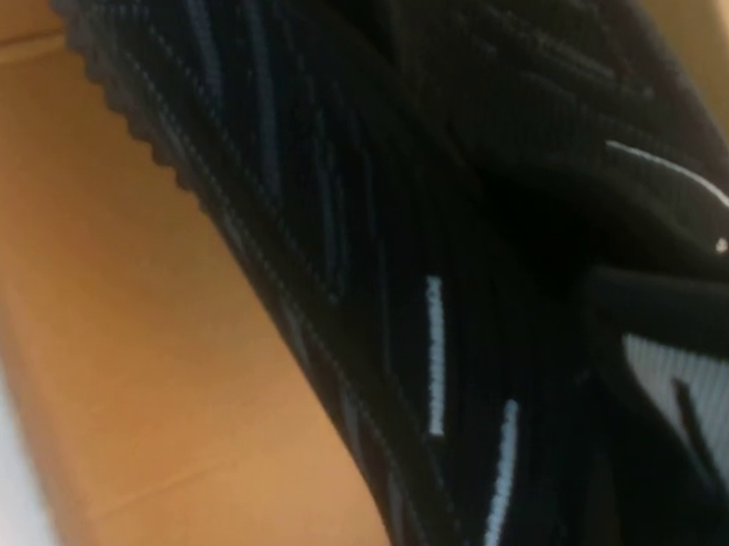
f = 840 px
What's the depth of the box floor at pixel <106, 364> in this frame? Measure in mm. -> 322
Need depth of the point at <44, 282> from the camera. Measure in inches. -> 12.4
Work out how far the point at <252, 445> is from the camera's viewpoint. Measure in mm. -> 340
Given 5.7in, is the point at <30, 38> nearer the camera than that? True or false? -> False.
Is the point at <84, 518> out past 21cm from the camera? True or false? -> True.
